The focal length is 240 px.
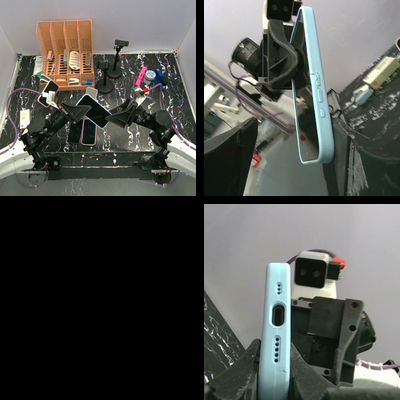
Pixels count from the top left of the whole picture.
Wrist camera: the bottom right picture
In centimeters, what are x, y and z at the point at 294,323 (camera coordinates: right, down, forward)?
(-1.0, 2.8, 30.4)

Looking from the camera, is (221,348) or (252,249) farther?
(252,249)

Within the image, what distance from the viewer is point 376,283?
0.736 metres

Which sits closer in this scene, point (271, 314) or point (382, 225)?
point (271, 314)

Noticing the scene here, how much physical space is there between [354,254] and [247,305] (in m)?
0.369

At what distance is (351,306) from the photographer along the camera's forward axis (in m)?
0.287

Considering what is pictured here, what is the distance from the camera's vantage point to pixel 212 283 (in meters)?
0.794

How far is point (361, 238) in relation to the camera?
730mm

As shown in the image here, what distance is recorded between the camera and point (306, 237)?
0.747 meters

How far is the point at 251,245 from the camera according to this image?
2.520ft

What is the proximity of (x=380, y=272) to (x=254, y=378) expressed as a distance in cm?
70.0

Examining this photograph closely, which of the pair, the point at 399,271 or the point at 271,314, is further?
the point at 399,271

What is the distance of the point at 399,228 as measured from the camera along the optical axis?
0.717 m

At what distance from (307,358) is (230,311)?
1.858 feet

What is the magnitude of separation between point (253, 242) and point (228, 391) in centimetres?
74.2

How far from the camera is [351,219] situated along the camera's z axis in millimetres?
729

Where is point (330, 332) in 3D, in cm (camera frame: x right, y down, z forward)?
(3.4, 3.6, 29.1)

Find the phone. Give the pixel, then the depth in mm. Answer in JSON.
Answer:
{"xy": [275, 326], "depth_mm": 98}
